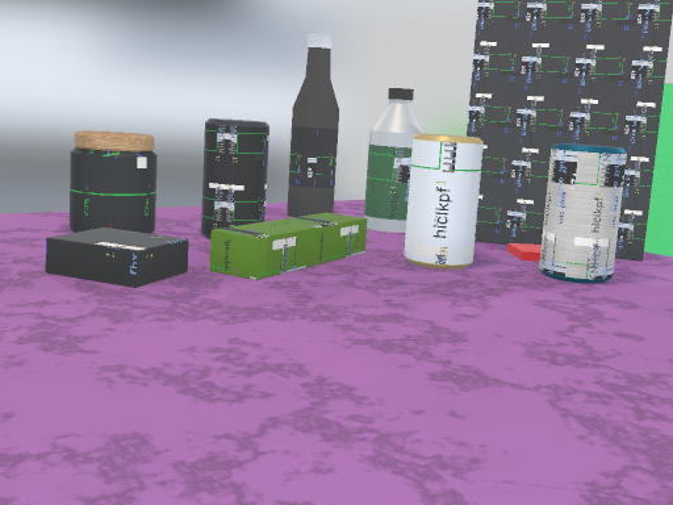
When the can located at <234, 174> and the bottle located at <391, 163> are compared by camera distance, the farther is the bottle.
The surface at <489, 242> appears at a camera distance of 90.0 centimeters.
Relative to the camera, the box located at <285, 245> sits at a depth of 66.5 centimeters.
